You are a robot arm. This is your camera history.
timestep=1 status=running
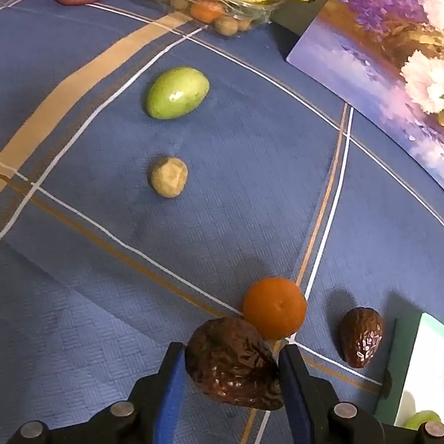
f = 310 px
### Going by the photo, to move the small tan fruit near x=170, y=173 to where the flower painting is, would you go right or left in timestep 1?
Right.

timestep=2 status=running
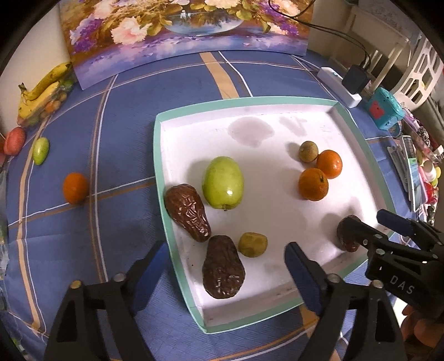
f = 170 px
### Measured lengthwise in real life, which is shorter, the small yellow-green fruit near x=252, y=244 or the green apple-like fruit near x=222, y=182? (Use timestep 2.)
The small yellow-green fruit.

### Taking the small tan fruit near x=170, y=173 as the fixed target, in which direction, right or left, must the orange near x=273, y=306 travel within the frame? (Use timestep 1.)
Left.

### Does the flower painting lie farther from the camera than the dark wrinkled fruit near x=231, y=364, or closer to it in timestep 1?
Farther.

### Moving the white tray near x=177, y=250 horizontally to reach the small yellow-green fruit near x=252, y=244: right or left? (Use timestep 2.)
Right.

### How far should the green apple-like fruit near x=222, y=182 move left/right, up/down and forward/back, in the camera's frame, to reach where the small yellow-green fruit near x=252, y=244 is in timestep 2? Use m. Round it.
Right by 0.03 m, then down by 0.05 m, then back by 0.00 m.

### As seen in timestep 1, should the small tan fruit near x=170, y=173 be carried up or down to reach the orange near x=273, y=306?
Down.

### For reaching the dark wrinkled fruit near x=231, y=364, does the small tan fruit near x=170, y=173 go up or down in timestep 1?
Down.

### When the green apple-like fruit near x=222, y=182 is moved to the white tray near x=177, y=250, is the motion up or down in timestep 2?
Down.

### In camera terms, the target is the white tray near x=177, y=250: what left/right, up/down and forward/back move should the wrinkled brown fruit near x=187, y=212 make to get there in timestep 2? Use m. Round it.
Left by 0.01 m, then down by 0.03 m, then forward by 0.00 m.

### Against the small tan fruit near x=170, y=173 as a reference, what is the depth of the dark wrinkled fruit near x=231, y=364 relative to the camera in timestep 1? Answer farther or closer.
Closer.

